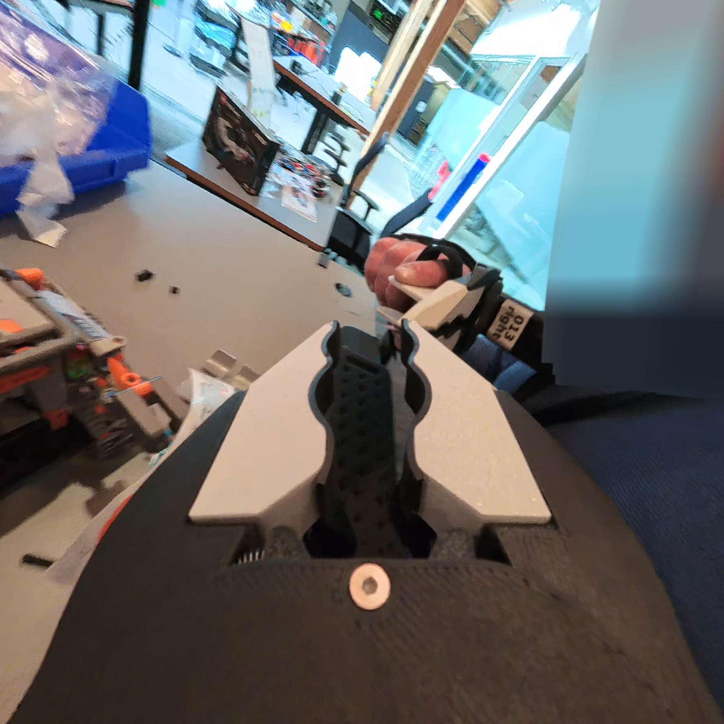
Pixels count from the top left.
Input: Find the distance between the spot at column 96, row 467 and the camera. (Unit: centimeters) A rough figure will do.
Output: approx. 23 cm
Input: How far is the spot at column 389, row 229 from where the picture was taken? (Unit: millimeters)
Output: approx. 2184 mm
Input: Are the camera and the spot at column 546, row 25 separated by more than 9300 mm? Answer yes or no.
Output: no
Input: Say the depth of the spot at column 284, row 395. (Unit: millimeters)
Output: approx. 93 mm
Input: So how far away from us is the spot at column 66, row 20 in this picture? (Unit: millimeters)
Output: approx. 2131 mm
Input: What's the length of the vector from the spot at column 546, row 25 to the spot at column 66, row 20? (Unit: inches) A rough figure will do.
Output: approx. 189 in
